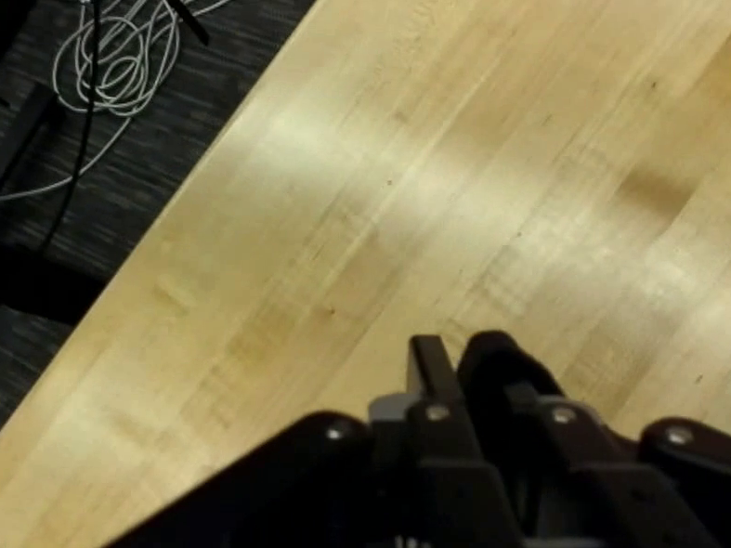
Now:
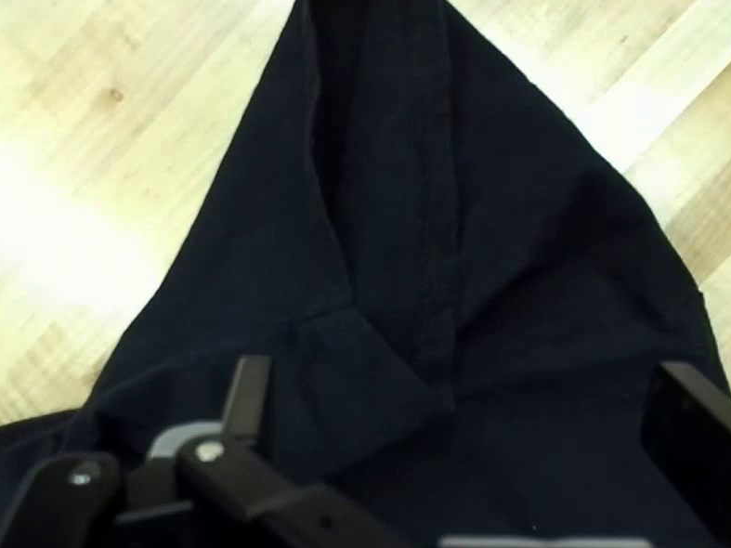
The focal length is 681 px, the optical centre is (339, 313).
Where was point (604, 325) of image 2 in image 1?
out of view
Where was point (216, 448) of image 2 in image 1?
on the gripper
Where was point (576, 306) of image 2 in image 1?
out of view
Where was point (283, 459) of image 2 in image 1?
on the gripper
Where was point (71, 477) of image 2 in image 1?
on the gripper
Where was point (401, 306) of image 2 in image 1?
out of view
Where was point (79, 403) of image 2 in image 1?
out of view
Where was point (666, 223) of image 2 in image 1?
out of view
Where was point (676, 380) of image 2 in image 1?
on the gripper
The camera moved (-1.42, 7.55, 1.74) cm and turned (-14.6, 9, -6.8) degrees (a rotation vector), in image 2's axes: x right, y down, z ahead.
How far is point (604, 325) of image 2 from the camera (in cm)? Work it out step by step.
In image 1: out of view, so can't triangulate
Depth ≈ 25.6 cm
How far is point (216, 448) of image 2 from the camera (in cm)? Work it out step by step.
In image 1: it moves with the camera, so can't triangulate
Depth ≈ 11.3 cm
